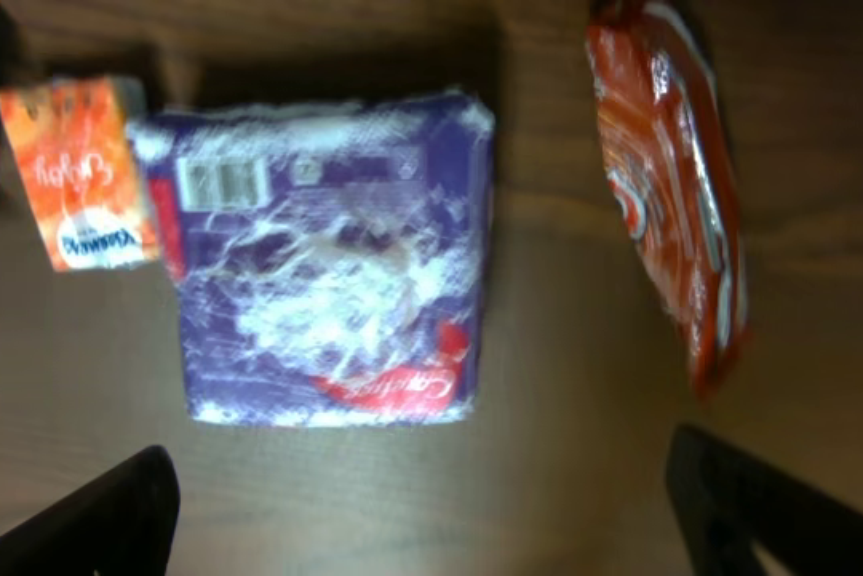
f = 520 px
Suppose the image were accidentally flipped horizontally. Would the wrapper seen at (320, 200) then show up to the left or right of the orange packet seen at (64, 117)?
Answer:
Left
If the orange packet seen at (64, 117) is going to bump into the wrapper by moving sideways, it has to move which way in the picture, left or right?
Answer:
Right
